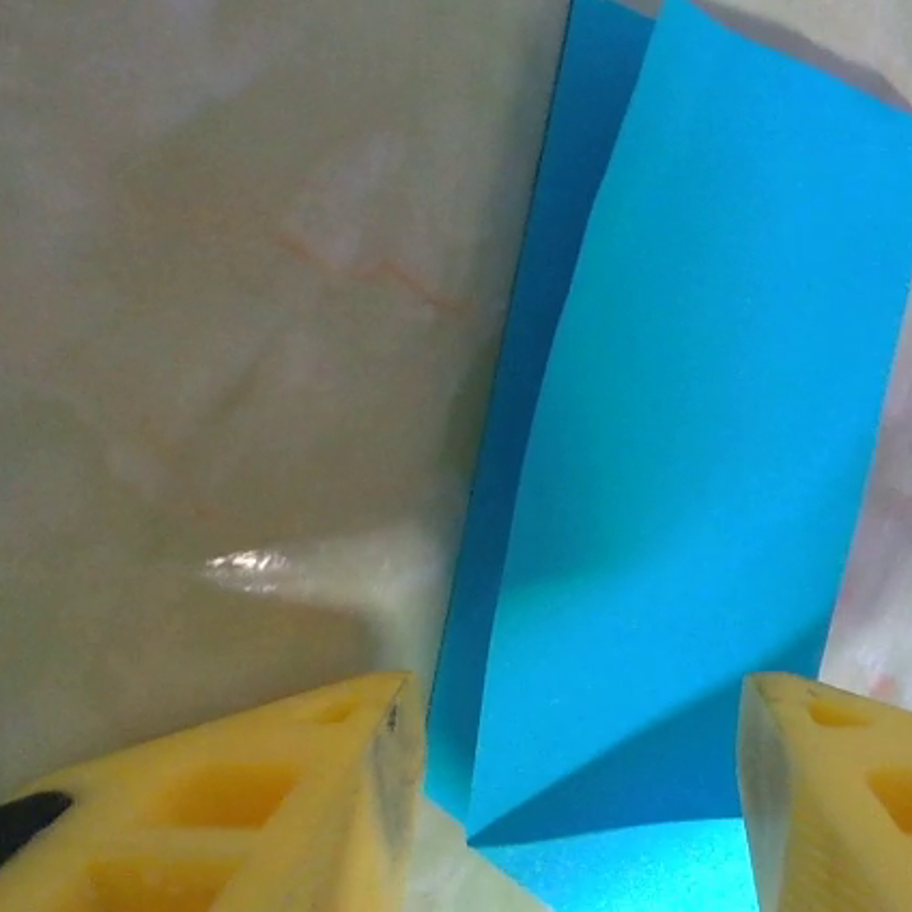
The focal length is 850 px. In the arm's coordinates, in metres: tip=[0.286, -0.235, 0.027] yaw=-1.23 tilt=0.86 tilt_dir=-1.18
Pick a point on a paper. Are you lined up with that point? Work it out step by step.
Paper: at (702, 439)
Where the gripper would land, going straight down: (537, 631)
Gap right in the picture ~ 0.029 m
Gap up in the picture ~ 0.014 m
Picture right, in the arm's axes = (cos(yaw), sin(yaw)) = (cos(-1.23), sin(-1.23)) = (0.334, -0.942)
Picture up, in the arm's axes = (-sin(yaw), cos(yaw)) = (0.942, 0.334)
Move = gap right * picture right + gap up * picture up = 0.029 * (0.334, -0.942) + 0.014 * (0.942, 0.334) = (0.023, -0.023) m
Target = tip + move = (0.286, -0.235) + (0.023, -0.023) = (0.309, -0.258) m
Length of the move = sqrt(0.023**2 + (-0.023)**2) = 0.033 m
Lined up (within 0.02 m)? 0.033 >= 0.02, so no
